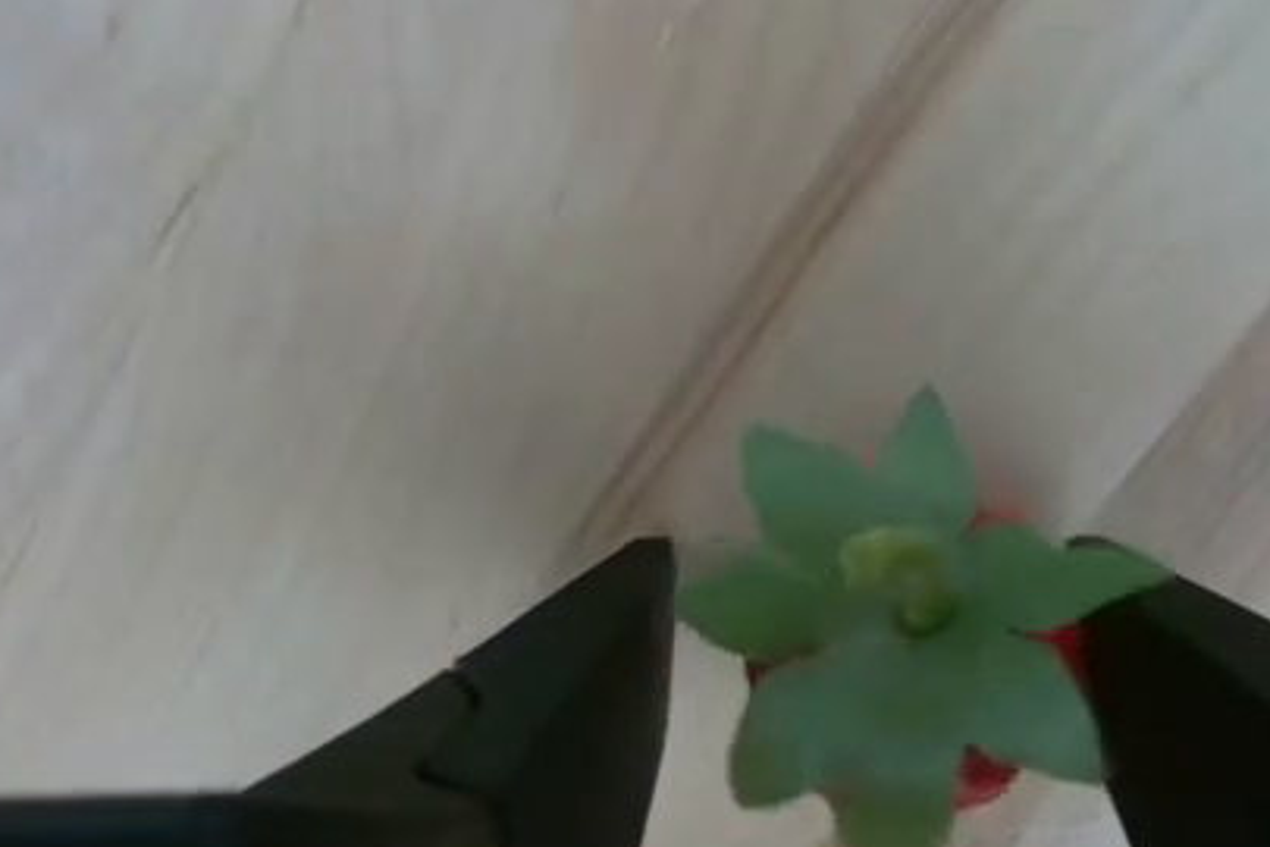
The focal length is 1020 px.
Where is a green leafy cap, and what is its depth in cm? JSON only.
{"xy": [898, 638], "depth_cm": 9.0}
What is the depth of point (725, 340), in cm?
10.3
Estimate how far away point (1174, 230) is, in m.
0.103
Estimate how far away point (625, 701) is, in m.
0.083
